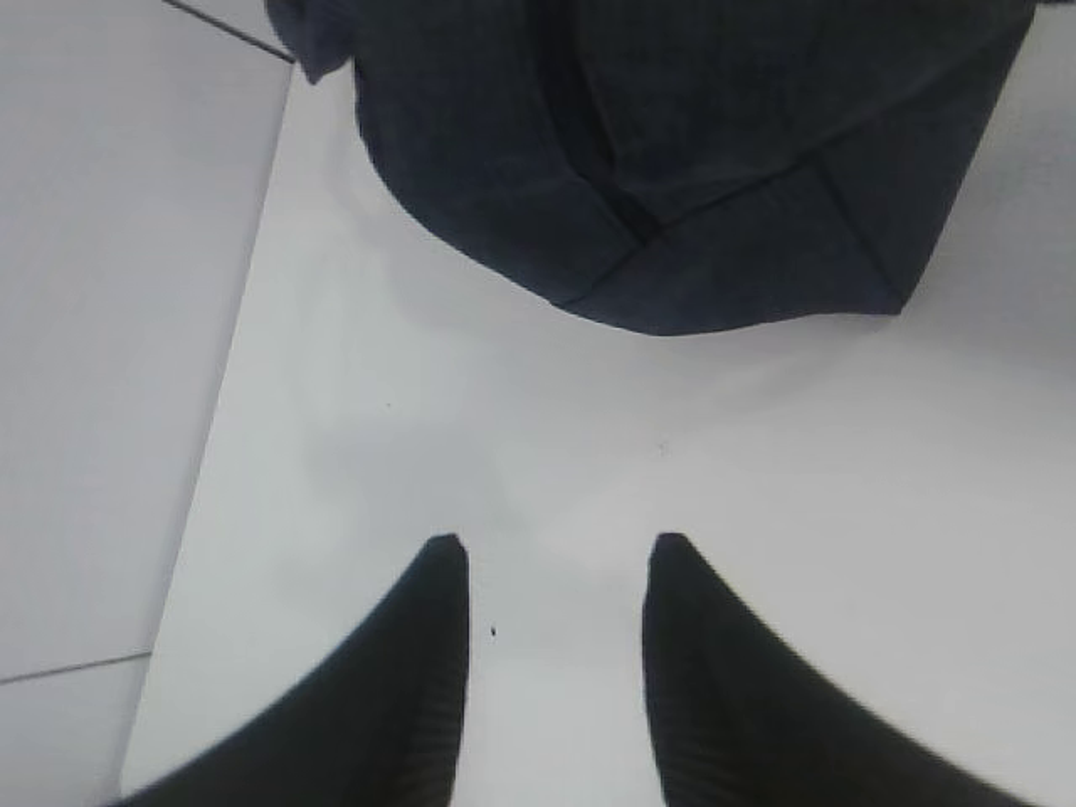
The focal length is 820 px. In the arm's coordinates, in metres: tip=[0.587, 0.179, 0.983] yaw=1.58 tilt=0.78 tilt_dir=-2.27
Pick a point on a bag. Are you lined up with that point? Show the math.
Bag: pixel (673, 152)
Spot straight below the gripper: (904, 526)
Gap right in the picture: about -0.004 m
Gap up in the picture: about 0.083 m
Picture right, in the arm's axes = (cos(yaw), sin(yaw)) = (cos(1.58), sin(1.58)) = (-0.009, 1.000)
Picture up, in the arm's axes = (-sin(yaw), cos(yaw)) = (-1.000, -0.009)
Move = gap right * picture right + gap up * picture up = -0.004 * (-0.009, 1.000) + 0.083 * (-1.000, -0.009) = (-0.083, -0.005) m
Goal = tip + move = (0.587, 0.179) + (-0.083, -0.005) = (0.504, 0.174) m
Distance to move = sqrt((-0.083)^2 + (-0.005)^2) = 0.083 m
Lined up (within 0.02 m)? 0.083 >= 0.02, so no
